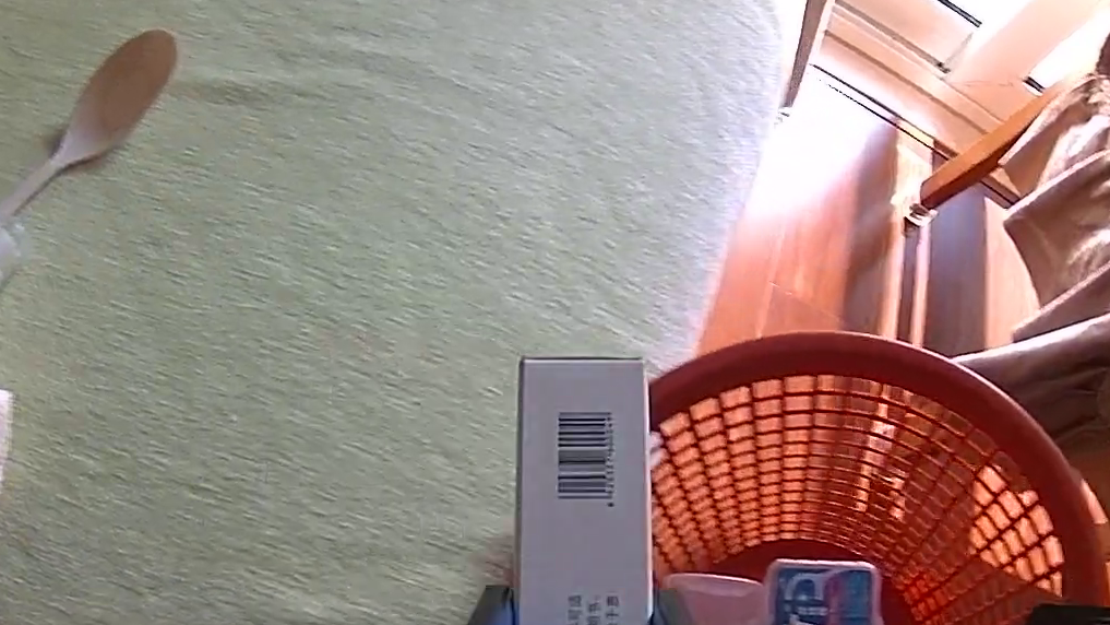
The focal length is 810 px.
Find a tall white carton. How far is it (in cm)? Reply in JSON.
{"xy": [584, 545], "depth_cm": 13.6}
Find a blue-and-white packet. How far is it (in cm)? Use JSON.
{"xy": [822, 605], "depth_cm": 33.5}
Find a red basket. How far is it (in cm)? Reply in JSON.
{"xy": [991, 414], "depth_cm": 26.4}
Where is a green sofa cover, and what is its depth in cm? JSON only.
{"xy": [347, 174], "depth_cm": 31.2}
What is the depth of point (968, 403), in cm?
26.8
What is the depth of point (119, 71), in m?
0.262
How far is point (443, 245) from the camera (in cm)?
32.2
